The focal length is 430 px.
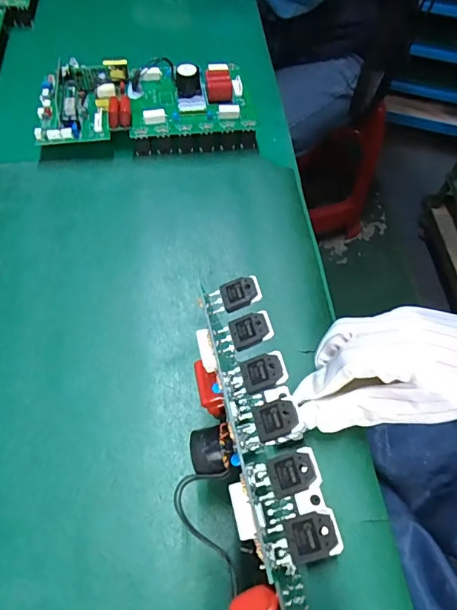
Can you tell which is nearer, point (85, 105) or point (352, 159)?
point (85, 105)

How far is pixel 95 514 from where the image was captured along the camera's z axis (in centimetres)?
27.4

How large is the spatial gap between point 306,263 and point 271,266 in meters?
0.032

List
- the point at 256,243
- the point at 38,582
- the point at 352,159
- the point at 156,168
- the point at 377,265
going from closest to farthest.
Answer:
the point at 38,582 → the point at 256,243 → the point at 156,168 → the point at 377,265 → the point at 352,159

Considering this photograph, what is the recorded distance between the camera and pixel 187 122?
1.469ft

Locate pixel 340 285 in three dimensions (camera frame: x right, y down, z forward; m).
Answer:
(0.319, -0.056, 1.225)

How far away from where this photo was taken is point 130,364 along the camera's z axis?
12.94 inches

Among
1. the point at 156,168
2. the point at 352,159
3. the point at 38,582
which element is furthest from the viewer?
the point at 352,159

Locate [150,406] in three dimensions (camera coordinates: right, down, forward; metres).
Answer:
(-0.056, 0.073, 0.311)

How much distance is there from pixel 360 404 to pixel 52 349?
9.09 inches

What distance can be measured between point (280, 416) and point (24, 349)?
232 millimetres

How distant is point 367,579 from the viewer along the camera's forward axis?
0.255m

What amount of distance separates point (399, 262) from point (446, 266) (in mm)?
133

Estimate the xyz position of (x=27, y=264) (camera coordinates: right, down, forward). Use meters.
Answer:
(-0.177, -0.036, 0.377)

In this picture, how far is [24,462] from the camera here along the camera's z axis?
287 mm

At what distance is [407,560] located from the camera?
33.1cm

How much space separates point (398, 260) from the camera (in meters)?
1.294

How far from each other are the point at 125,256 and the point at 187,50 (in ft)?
1.697

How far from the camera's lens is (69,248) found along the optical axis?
389mm

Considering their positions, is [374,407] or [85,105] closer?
[374,407]

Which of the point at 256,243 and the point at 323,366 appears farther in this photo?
the point at 256,243

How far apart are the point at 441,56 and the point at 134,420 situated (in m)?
1.513

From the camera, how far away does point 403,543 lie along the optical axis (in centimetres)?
33.6
